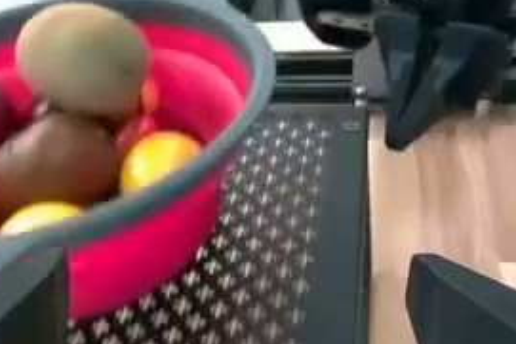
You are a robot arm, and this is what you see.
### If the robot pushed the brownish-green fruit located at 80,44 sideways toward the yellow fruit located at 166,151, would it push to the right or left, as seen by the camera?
right

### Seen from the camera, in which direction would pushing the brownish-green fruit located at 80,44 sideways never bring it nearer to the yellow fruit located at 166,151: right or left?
left

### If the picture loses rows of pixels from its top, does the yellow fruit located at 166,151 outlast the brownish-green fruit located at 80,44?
yes

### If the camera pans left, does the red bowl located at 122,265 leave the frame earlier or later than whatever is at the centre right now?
later

